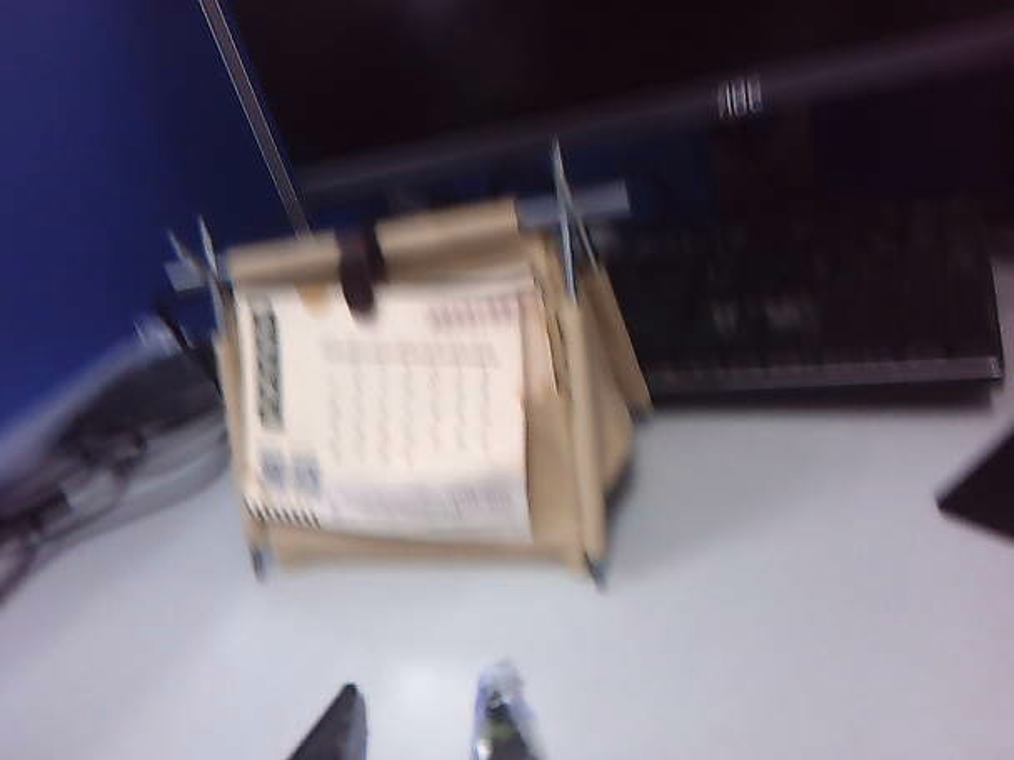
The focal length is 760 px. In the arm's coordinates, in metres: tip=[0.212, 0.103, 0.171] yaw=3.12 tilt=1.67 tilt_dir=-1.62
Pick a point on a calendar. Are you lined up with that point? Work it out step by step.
Calendar: at (581, 442)
Where the gripper would land if it went straight down: below the picture
Error right in the picture ≈ 0.020 m
Error up in the picture ≈ 0.208 m
Picture right, in the arm's axes = (cos(yaw), sin(yaw)) = (cos(3.12), sin(3.12)) = (-1.000, 0.022)
Picture up, in the arm's axes = (-sin(yaw), cos(yaw)) = (-0.022, -1.000)
Move = error right * picture right + error up * picture up = 0.020 * (-1.000, 0.022) + 0.208 * (-0.022, -1.000) = (-0.025, -0.208) m
Goal = tip + move = (0.212, 0.103) + (-0.025, -0.208) = (0.187, -0.105) m
Length of the move = sqrt((-0.025)^2 + (-0.208)^2) = 0.209 m
Lined up (within 0.02 m)? 0.209 >= 0.02, so no
